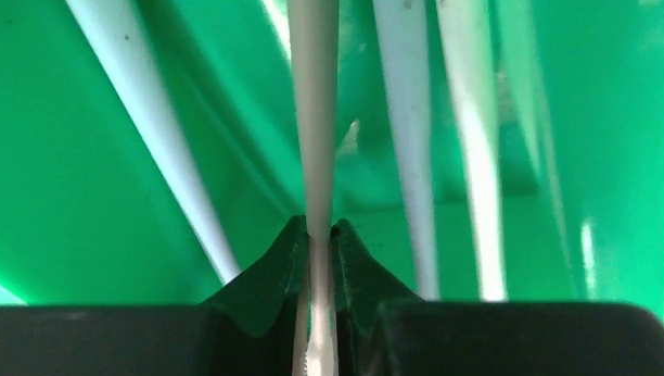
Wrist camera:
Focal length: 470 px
Please report the distance between the lens and the white toothbrush @ (313, 66). Answer in millimetres. Leave out the unit.
110

depth from camera for the bin @ (3, 121)
Answer in millimetres. Leave out the unit.
96

Which is closer: the spot at pixel (447, 259), the spot at pixel (135, 182)?
spot at pixel (135, 182)

What's the z-distance of the spot at pixel (77, 122) from the camera? Answer in millimetres. Leave out the unit.
111

How far away from the viewer does the spot at pixel (54, 255) sit? Answer in millimetres. Leave out the unit.
104

Which one is more in the foreground, the spot at pixel (337, 37) or the spot at pixel (514, 200)?
spot at pixel (337, 37)

Depth estimate for the spot at pixel (174, 183), please. Answer in millimetres. Leave out the unit.
130

I need the actual distance from the bin @ (3, 121) to the white toothbrush @ (313, 66), not the on-screen one. Answer in millimetres. Leave out the unit.
67

